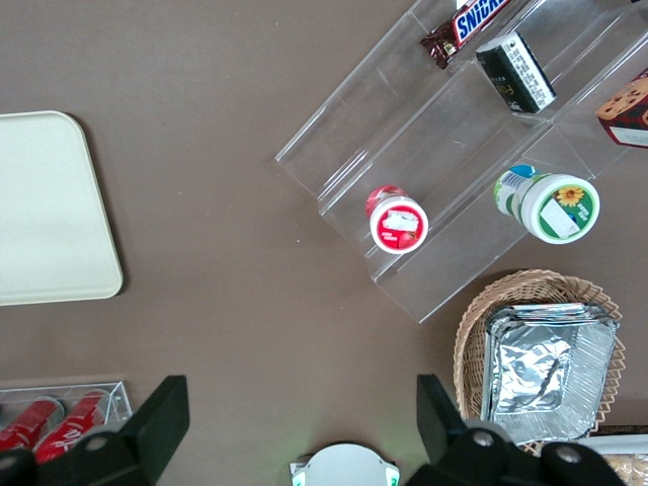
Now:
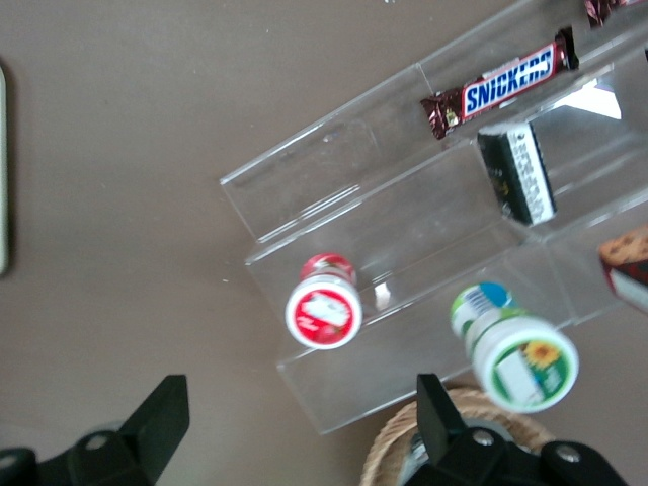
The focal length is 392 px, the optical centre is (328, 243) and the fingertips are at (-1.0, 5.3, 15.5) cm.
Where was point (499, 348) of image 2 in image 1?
[539, 199]
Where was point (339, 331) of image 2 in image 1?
[414, 235]
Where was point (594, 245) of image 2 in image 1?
[592, 111]
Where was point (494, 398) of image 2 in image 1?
[545, 238]
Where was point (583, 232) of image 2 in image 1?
[581, 104]
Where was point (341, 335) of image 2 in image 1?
[417, 238]
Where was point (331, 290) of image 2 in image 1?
[400, 205]
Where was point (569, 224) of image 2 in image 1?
[568, 101]
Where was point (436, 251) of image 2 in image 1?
[467, 159]
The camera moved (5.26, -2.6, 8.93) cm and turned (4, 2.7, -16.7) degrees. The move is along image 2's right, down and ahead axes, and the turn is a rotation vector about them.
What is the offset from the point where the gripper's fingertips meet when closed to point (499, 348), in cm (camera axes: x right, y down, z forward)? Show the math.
In image 1: (539, 199)
Lens distortion: small
Without the rotation = (539, 199) rotated by (-4, -2.7, 16.7) degrees = (516, 285)
Parallax in y = 285 - 348 = -63 px
Pixels from centre = 285 - 243 = 42 px
Depth = (focal length × move down - pixels from centre × move ahead) / parallax = (392 × (-2.6) - 42 × 8.93) / (-63) = (-1019.2 - 375.06) / (-63) = -1394.26 / (-63) = 22.1 cm
Right of the camera = (x - centre x) × depth / focal length = (499 - 328) × 22.1 / 392 = 9.6 cm
Down from the camera = (y - centre y) × depth / focal length = (348 - 243) × 22.1 / 392 = 5.9 cm
Offset = (right, down, depth) - fingertips = (9.6, 5.9, 22.1) - (-1.0, 5.3, 15.5) = (10.6, 0.6, 6.6) cm
Between the fingers? no
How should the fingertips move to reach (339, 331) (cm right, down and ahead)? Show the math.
In image 1: (414, 235)
Lens distortion: small
Without the rotation = (414, 235) rotated by (-4, -2.7, 16.7) degrees = (390, 284)
Parallax in x = 390 - 339 = 51 px
Pixels from centre = 390 - 328 = 62 px
Depth = (focal length × move right - pixels from centre × move ahead) / parallax = (392 × 5.26 - 62 × 8.93) / 51 = (2061.92 - 553.66) / 51 = 1508.26 / 51 = 29.6 cm
Right of the camera = (x - centre x) × depth / focal length = (339 - 328) × 29.6 / 392 = 0.8 cm
Down from the camera = (y - centre y) × depth / focal length = (331 - 243) × 29.6 / 392 = 6.6 cm
Offset = (right, down, depth) - fingertips = (0.8, 6.6, 29.6) - (-1.0, 5.3, 15.5) = (1.8, 1.3, 14.1) cm
Between the fingers? no
